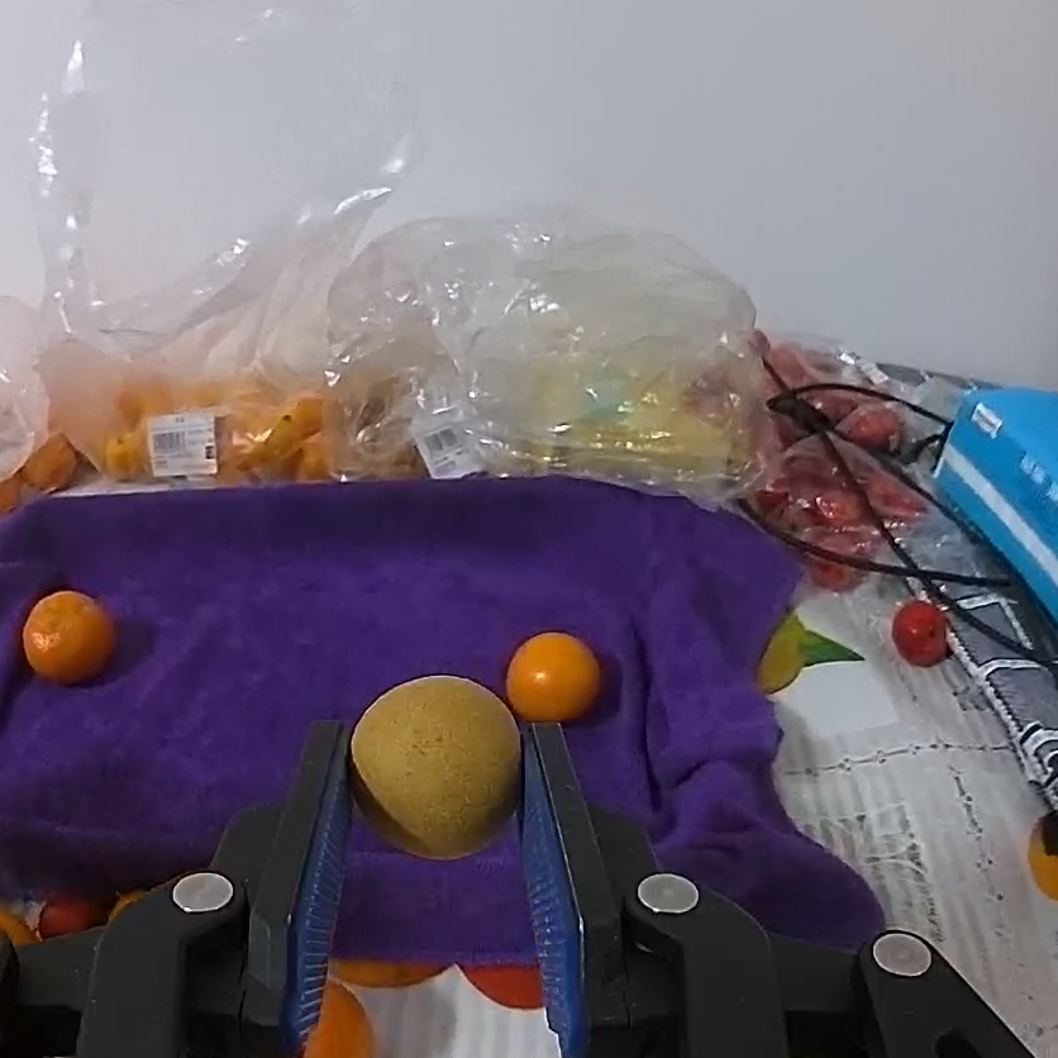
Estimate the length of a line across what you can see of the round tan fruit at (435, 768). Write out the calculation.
Physical size ≈ 2.7 cm
Opposite edges: (435, 676), (435, 858)
Apparent size = 858 - 676 = 182 px
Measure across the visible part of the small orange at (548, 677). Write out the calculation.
Physical size ≈ 3.4 cm
Opposite edges: (506, 677), (601, 677)
Apparent size = 601 - 506 = 95 px
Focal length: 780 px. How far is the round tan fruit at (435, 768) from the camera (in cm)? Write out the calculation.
Distance = focal length · physical size / apparent size = 780 · 2.7 / 182 = 11.6 cm
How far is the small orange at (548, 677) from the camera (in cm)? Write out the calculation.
Distance = focal length · physical size / apparent size = 780 · 3.4 / 95 = 27.9 cm
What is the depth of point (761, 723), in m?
0.225
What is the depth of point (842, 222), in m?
0.436
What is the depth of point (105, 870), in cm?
21.7
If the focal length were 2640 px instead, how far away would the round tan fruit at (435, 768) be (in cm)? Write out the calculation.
Distance = focal length · physical size / apparent size = 2640 · 2.7 / 182 = 39.2 cm
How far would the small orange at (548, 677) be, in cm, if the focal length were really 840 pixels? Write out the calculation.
Distance = focal length · physical size / apparent size = 840 · 3.4 / 95 = 30.1 cm
